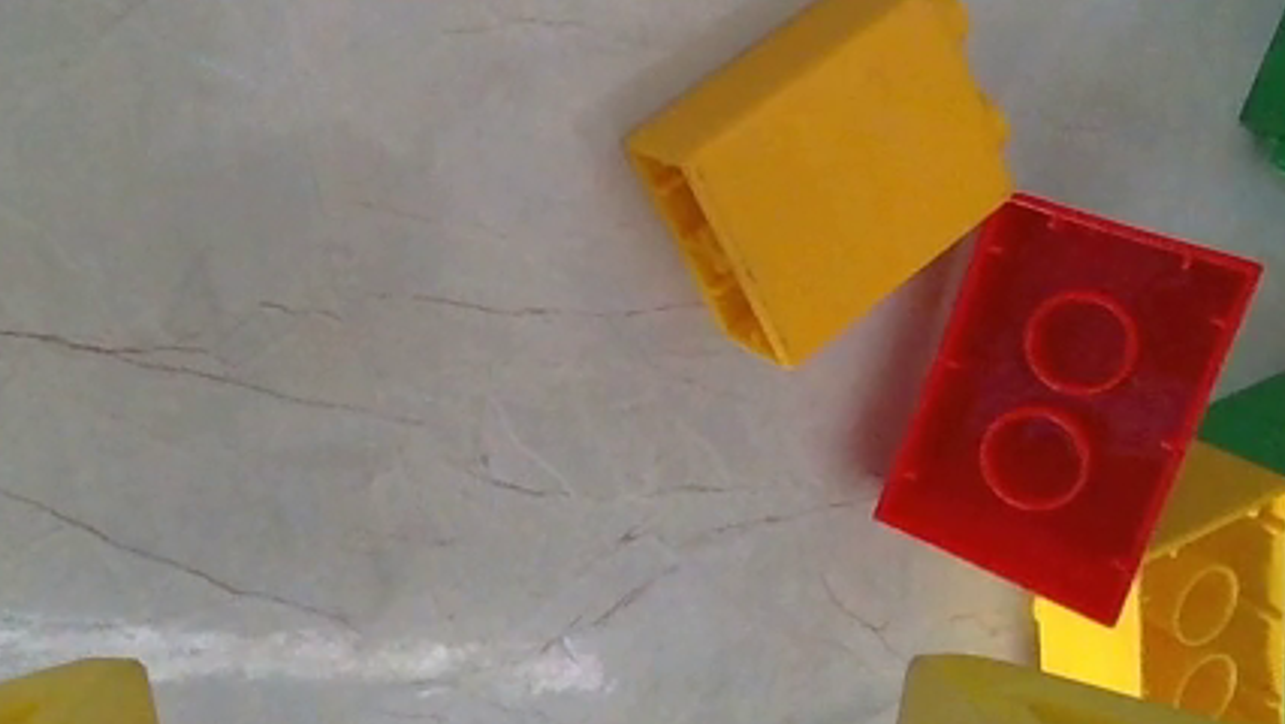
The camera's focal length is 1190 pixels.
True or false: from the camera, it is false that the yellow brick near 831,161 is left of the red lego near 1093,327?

False.

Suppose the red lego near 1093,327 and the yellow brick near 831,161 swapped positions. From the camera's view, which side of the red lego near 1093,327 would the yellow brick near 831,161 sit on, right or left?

Right.

